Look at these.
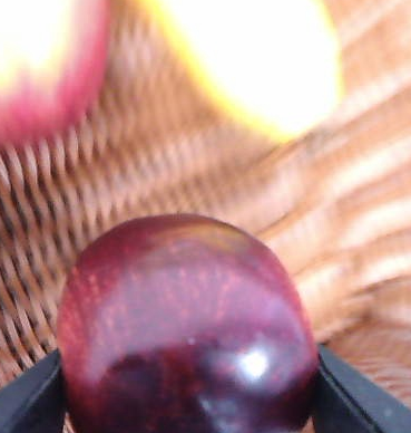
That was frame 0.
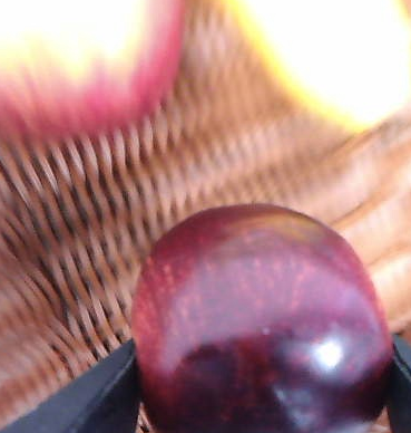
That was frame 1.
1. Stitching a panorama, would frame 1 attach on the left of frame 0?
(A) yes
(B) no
A
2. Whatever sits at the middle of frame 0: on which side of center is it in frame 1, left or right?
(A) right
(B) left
A
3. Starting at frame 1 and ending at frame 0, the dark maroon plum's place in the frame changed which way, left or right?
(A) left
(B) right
A
